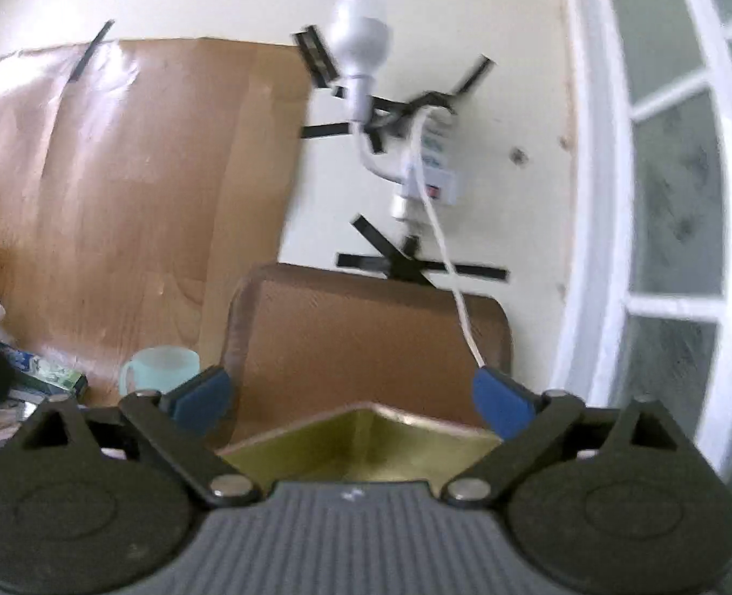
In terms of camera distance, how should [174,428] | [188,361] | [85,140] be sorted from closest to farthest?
[174,428], [188,361], [85,140]

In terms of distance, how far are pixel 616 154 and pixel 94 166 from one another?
0.777m

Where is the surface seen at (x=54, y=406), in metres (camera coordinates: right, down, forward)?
(-0.072, 0.027, 0.070)

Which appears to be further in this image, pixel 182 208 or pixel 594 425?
pixel 182 208

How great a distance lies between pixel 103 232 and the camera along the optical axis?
475 mm

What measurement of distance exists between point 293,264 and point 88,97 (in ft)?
1.429

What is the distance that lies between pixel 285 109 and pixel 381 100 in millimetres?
136

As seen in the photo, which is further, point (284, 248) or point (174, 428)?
point (284, 248)

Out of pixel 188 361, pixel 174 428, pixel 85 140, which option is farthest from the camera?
pixel 85 140

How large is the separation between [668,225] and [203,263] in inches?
23.77

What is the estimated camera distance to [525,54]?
0.540m

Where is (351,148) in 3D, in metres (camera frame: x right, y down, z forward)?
(-0.018, -0.198, 0.512)

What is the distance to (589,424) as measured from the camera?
78 millimetres

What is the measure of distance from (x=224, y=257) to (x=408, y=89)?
350 millimetres

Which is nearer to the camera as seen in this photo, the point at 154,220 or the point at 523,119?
the point at 154,220

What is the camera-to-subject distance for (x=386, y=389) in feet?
1.579

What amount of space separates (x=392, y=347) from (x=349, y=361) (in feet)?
0.179

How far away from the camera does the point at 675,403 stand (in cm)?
34.6

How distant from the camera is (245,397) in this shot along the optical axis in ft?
1.534

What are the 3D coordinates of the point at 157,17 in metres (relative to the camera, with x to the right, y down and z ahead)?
(-0.338, -0.453, 0.472)

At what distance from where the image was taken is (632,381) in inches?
17.17

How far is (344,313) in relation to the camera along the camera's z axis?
0.484m

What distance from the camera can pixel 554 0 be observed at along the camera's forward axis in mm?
546
